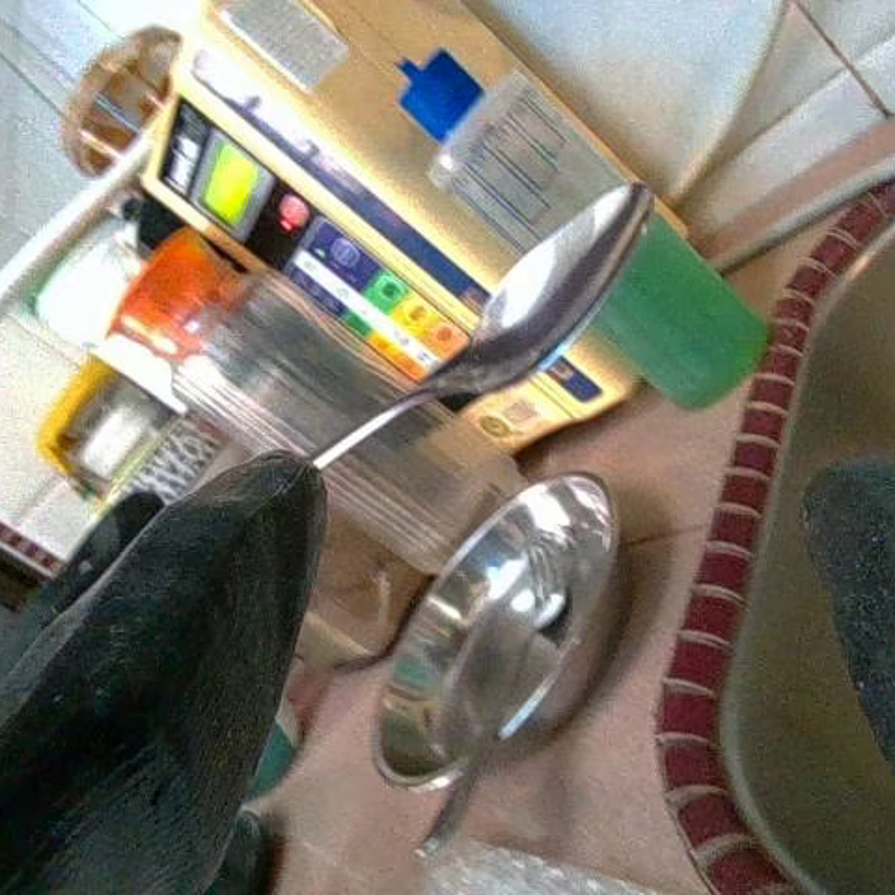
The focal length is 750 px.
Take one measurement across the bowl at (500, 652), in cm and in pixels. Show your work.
True span ≈ 14.5 cm
Edges: (414, 788), (605, 488)
Span in the image = √((605 - 414)² + (788 - 488)²) = 356 px
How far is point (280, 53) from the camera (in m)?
0.33
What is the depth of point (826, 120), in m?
0.42
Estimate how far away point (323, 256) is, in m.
0.40
